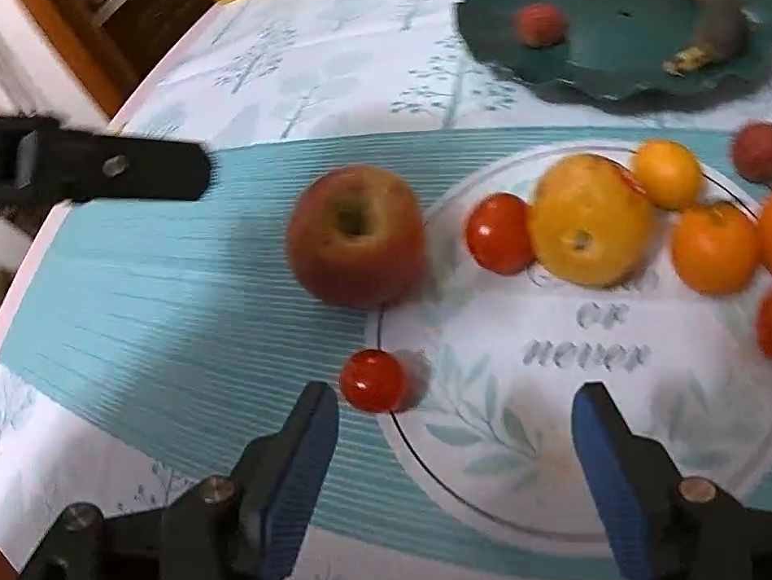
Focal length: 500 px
<question>In the photo, is the tomato seen at (x=373, y=382) right or left of the white plate seen at (x=534, y=393)?</question>
<answer>left</answer>
<question>Which vertical direction in the image is the white plate seen at (x=534, y=393) from the lychee seen at (x=538, y=25)? Answer up or down.</question>
<answer>down</answer>
<question>In which direction, left or right, would the yellow pear seen at (x=589, y=223) need to slide to be horizontally centred in this wrist-camera image?</question>
<answer>left</answer>
<question>i want the blackened banana seen at (x=709, y=32) where the tomato seen at (x=373, y=382) is. how far left/right, up/down and forward/back in camera terms? I need it in inches.</question>
<answer>left: 7.6 in, down: 7.6 in, back: 2.5 in</answer>
